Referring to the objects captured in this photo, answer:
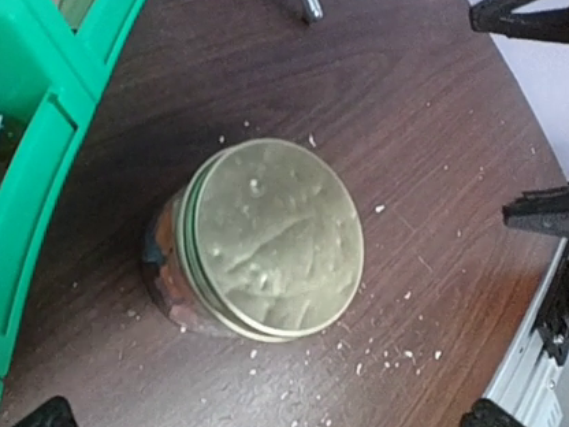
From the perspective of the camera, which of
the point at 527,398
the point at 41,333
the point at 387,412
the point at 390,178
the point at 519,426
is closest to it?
the point at 519,426

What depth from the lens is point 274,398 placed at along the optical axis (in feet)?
0.780

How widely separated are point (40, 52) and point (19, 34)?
1.2 centimetres

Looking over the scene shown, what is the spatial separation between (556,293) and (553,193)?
0.360 m

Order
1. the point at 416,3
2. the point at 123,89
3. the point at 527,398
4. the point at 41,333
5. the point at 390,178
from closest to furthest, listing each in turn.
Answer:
the point at 41,333 → the point at 123,89 → the point at 390,178 → the point at 527,398 → the point at 416,3

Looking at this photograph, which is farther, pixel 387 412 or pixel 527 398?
pixel 527 398

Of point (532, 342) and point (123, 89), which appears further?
point (532, 342)

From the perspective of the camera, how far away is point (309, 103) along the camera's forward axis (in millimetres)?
310

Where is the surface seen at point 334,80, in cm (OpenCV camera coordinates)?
(3.7, -9.8, 33.1)

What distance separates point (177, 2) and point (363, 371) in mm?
263

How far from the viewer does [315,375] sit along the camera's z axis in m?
0.256

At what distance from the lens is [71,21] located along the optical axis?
0.208 m

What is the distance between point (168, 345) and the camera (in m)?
0.215

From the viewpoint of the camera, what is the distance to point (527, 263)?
1.397 feet

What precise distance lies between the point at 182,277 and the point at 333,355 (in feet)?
0.423

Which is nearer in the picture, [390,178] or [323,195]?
[323,195]

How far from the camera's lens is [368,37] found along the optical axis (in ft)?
1.220

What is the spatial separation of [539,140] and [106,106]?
1.712ft

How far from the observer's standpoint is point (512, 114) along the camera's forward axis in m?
0.498

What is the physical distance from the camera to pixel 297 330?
0.176m

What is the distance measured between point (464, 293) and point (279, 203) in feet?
0.758

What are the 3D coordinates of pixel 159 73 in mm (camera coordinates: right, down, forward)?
(-72, -81, 250)

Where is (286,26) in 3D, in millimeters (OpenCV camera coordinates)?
(2, -137, 319)
